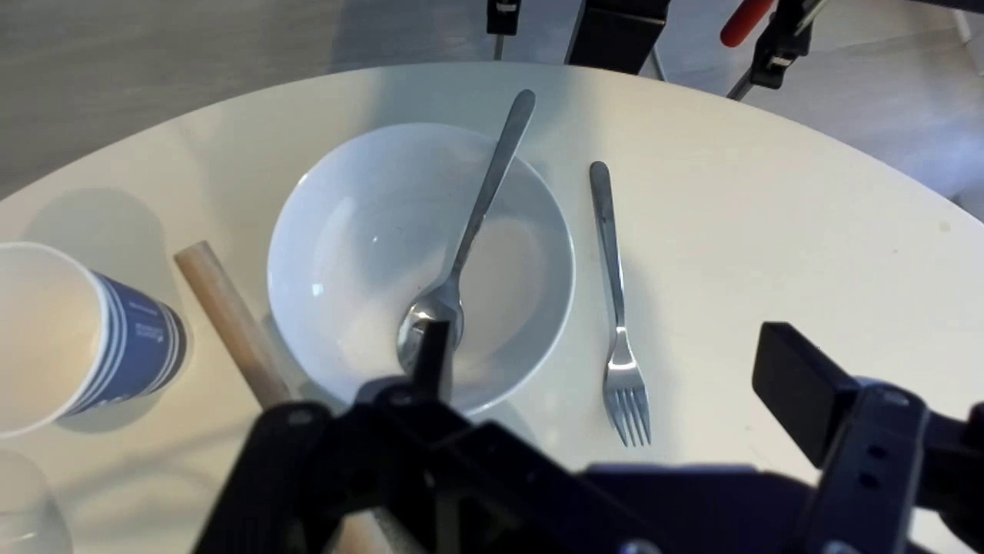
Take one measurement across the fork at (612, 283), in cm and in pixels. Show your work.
Physical size ≈ 19.4 cm
Opposite edges: (598, 161), (631, 446)
Apparent size = √((631 − 598)² + (446 − 161)²) = 287 px
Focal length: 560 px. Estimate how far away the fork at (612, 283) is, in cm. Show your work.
Distance from the camera = focal length × physical size / apparent size = 560 × 19.4 / 287 = 37.9 cm
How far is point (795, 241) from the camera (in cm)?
39.6
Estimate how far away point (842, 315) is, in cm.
38.8
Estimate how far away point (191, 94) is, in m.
1.159
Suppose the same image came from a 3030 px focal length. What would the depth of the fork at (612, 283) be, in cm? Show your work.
Distance from the camera = focal length × physical size / apparent size = 3030 × 19.4 / 287 = 204.8 cm
